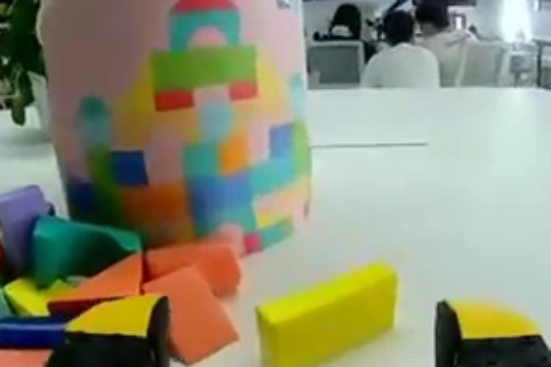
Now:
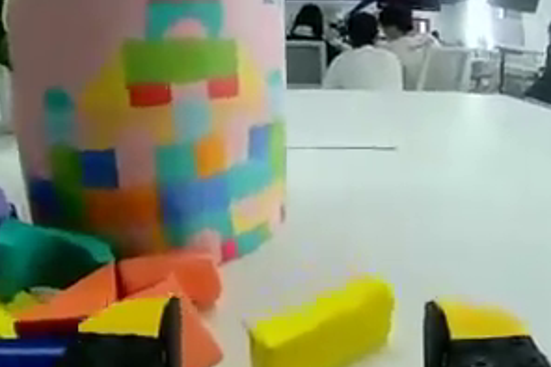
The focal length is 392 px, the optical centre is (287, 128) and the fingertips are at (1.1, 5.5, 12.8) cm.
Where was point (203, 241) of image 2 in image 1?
[226, 232]
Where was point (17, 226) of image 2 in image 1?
[55, 222]
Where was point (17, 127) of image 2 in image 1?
[54, 134]
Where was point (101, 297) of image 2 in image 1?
[127, 282]
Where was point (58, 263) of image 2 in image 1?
[93, 254]
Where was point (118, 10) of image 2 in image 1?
[143, 23]
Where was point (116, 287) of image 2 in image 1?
[142, 274]
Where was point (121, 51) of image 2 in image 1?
[149, 60]
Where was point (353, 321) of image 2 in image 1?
[358, 305]
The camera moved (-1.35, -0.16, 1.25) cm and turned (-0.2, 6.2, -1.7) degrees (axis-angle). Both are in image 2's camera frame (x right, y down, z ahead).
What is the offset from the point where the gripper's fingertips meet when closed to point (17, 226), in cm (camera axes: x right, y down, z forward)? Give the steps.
Match in image 1: (55, 222)
Lens distortion: too large to triangulate
Depth: about 15.3 cm
Right of the camera: about -13.1 cm
Down from the camera: about 4.8 cm
From the fingertips = (right, down, depth) - fingertips = (-13.1, 4.8, 15.3) - (1.1, 5.5, 12.8) = (-14.2, -0.7, 2.5) cm
Would the fingertips close on that exact spot? no
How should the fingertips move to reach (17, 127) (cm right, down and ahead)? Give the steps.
Match in image 1: (54, 134)
Lens distortion: too large to triangulate
Depth: about 19.5 cm
Right of the camera: about -16.2 cm
Down from the camera: about -0.1 cm
From the fingertips = (right, down, depth) - fingertips = (-16.2, -0.1, 19.5) - (1.1, 5.5, 12.8) = (-17.3, -5.6, 6.7) cm
Would the fingertips close on that exact spot? no
